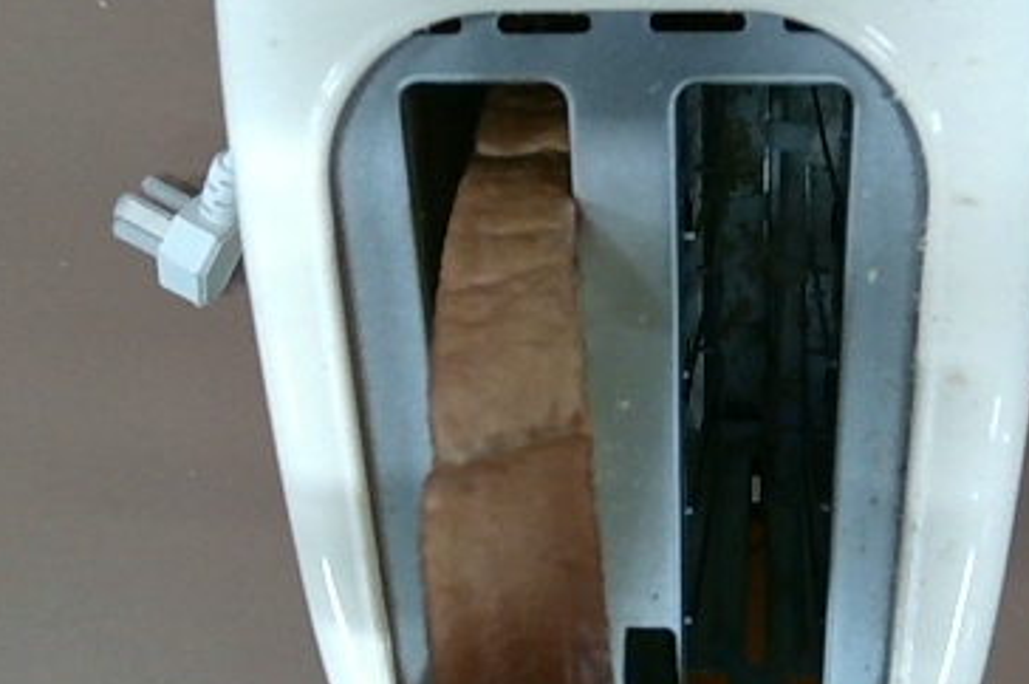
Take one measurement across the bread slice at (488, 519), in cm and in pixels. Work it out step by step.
Real size: about 1.9 cm
Opposite edges: (422, 525), (596, 512)
Size in the image = sqrt((596 - 422)^2 + (525 - 512)^2) = 174 px
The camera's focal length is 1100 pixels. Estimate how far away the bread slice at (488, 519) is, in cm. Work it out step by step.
Distance = focal length * real size / size in the image = 1100 * 1.9 / 174 = 12.0 cm
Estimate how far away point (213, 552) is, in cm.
40.8
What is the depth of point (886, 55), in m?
0.15
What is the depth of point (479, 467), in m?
0.12
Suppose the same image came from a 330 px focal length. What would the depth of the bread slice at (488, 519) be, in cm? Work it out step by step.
Distance = focal length * real size / size in the image = 330 * 1.9 / 174 = 3.6 cm
